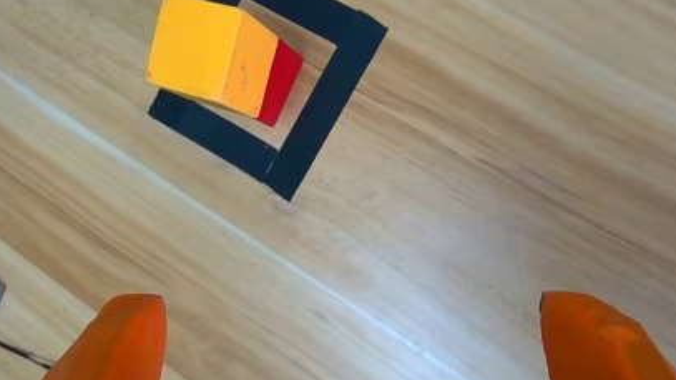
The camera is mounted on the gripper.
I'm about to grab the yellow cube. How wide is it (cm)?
5.1
